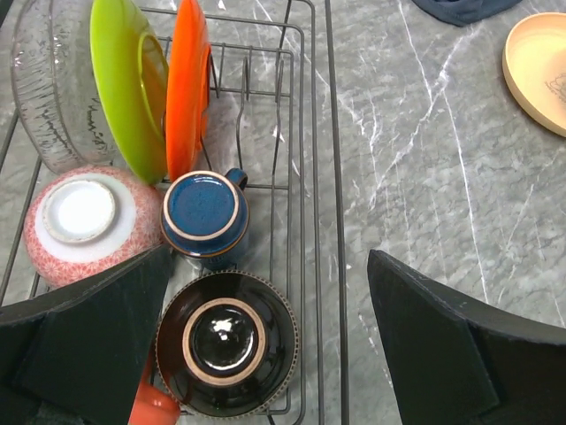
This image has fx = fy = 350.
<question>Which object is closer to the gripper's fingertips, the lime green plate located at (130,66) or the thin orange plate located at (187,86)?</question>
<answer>The thin orange plate.</answer>
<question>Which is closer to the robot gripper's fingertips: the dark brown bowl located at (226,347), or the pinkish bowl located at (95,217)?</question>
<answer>The dark brown bowl.</answer>
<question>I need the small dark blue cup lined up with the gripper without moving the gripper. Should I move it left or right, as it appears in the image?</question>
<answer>Right.</answer>
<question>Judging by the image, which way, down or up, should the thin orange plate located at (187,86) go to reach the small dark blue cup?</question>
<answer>Down.</answer>
